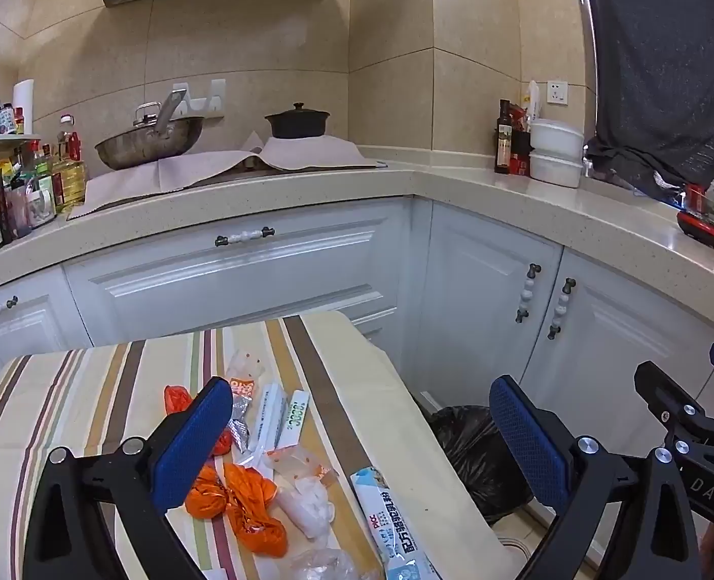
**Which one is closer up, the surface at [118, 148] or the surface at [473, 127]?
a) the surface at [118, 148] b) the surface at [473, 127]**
a

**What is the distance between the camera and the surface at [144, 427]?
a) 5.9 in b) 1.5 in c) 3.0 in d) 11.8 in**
d

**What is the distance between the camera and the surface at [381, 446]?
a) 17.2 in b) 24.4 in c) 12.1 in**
c

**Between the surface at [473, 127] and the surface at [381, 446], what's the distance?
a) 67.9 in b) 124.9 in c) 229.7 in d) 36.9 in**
d

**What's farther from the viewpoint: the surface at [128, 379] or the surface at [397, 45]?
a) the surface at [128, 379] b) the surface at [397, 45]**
b

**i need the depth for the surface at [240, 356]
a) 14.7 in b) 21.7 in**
a

